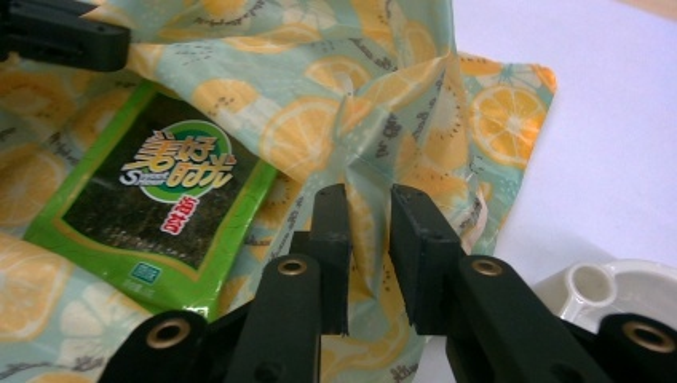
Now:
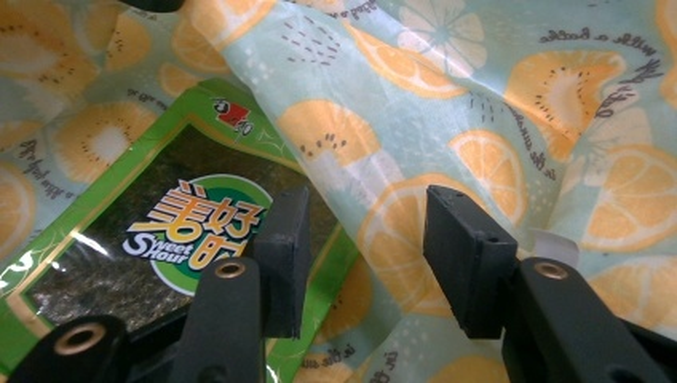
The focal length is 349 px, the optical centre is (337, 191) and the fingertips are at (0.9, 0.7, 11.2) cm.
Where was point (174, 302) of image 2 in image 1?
[159, 208]
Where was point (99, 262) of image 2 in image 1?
[106, 193]
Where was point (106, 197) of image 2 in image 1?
[104, 151]
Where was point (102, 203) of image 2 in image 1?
[102, 155]
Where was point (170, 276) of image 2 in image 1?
[154, 194]
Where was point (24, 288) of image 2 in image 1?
[61, 214]
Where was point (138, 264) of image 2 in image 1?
[132, 190]
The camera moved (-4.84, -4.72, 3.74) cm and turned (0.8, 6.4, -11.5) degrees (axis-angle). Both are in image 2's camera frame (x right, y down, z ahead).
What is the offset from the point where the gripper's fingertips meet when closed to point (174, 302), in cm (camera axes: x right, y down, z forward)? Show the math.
Same point in image 1: (159, 208)
Lens distortion: small
Corrected for the turn = (159, 208) rotated by (-0.8, -6.4, 11.5) degrees = (107, 172)
Parallax in y = 172 − 302 = -130 px
Pixels from centre = 172 − 191 = -19 px
Depth = (focal length × move down − pixels from centre × move ahead) ÷ parallax = (349 × (-4.72) − (-19) × 3.74) ÷ (-130) = (-1647.28 − (-71.06)) ÷ (-130) = -1576.22 ÷ (-130) = 12.1 cm
Right of the camera = (x − centre x) × depth ÷ focal length = (174 − 337) × 12.1 ÷ 349 = -5.7 cm
Down from the camera = (y − centre y) × depth ÷ focal length = (302 − 191) × 12.1 ÷ 349 = 3.8 cm
Offset = (right, down, depth) − fingertips = (-5.7, 3.8, 12.1) − (0.9, 0.7, 11.2) = (-6.6, 3.1, 0.9) cm
Between the fingers? no
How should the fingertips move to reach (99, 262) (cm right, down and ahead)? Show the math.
Same point in image 1: (106, 193)
Lens distortion: small
Corrected for the turn = (106, 193) rotated by (-0.8, -6.4, 11.5) degrees = (50, 144)
Parallax in y = 144 − 262 = -118 px
Pixels from centre = 144 − 191 = -47 px
Depth = (focal length × move down − pixels from centre × move ahead) ÷ parallax = (349 × (-4.72) − (-47) × 3.74) ÷ (-118) = (-1647.28 − (-175.78)) ÷ (-118) = -1471.5 ÷ (-118) = 12.5 cm
Right of the camera = (x − centre x) × depth ÷ focal length = (99 − 337) × 12.5 ÷ 349 = -8.5 cm
Down from the camera = (y − centre y) × depth ÷ focal length = (262 − 191) × 12.5 ÷ 349 = 2.5 cm
Offset = (right, down, depth) − fingertips = (-8.5, 2.5, 12.5) − (0.9, 0.7, 11.2) = (-9.4, 1.8, 1.3) cm
Between the fingers? no
